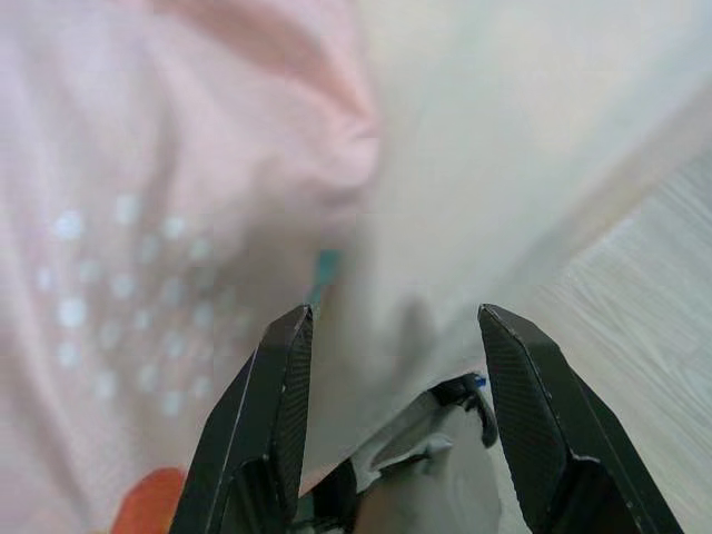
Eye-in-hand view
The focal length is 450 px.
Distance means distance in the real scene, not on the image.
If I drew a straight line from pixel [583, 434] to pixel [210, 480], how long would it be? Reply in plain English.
About 6 centimeters, straight-line.
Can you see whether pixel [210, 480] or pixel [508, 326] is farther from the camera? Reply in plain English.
Probably pixel [508, 326].
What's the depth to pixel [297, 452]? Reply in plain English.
I'd estimate 8 centimeters.
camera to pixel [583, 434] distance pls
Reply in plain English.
It's roughly 7 centimeters from the lens.
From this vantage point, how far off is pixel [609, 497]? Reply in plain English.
Estimated at 6 centimeters.
